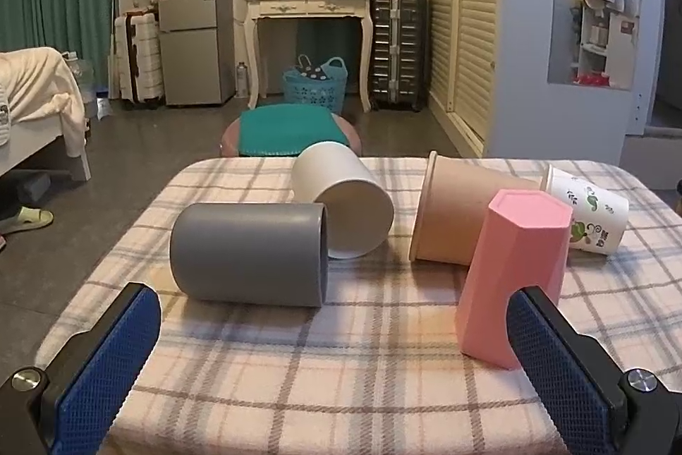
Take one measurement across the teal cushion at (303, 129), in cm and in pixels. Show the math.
True size ≈ 18.5 cm
Endpoints: (239, 131), (339, 128)
Size in the image = sqrt((339 - 239)^2 + (131 - 128)^2) = 100 px
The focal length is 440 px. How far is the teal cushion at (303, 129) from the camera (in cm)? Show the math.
Distance = focal length * true size / size in the image = 440 * 18.5 / 100 = 81.4 cm
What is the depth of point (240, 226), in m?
0.27
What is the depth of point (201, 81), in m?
2.70
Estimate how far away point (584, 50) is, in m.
1.37
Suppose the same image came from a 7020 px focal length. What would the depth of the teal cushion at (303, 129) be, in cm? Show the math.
Distance = focal length * true size / size in the image = 7020 * 18.5 / 100 = 1298.7 cm
